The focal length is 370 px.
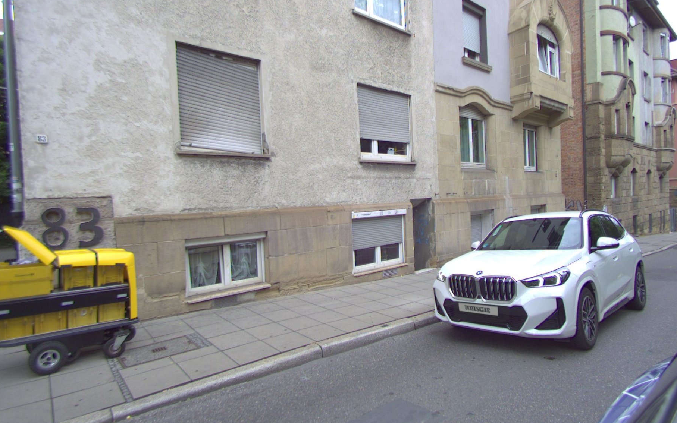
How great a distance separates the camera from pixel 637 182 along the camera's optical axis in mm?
23704

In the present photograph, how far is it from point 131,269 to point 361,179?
5.11 meters

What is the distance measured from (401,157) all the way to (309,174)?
116 inches

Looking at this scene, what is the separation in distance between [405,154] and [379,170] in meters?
1.20

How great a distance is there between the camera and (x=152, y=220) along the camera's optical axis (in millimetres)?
5449

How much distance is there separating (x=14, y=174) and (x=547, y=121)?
1613 cm

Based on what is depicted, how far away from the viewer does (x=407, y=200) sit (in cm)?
919

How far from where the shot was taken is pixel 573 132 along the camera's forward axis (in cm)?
1972

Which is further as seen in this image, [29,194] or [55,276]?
[29,194]

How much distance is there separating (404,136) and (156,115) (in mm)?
5789

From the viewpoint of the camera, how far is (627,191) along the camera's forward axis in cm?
2132

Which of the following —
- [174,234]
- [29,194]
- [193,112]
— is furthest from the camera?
[193,112]

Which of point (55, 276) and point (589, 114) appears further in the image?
point (589, 114)

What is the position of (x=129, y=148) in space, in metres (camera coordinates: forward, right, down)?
(5.34, -3.03, -0.88)

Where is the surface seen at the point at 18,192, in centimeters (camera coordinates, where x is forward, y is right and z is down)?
(490, -425, -24)

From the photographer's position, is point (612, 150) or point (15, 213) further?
point (612, 150)

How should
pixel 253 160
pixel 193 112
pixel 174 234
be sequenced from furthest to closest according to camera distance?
1. pixel 253 160
2. pixel 193 112
3. pixel 174 234

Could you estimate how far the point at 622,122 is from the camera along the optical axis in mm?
19253

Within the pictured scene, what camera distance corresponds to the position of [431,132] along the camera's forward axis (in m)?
9.86

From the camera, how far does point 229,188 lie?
6282 mm

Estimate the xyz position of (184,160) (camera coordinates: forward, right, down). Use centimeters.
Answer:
(581, -243, -77)

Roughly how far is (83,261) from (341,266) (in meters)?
4.73

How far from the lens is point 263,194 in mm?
6687
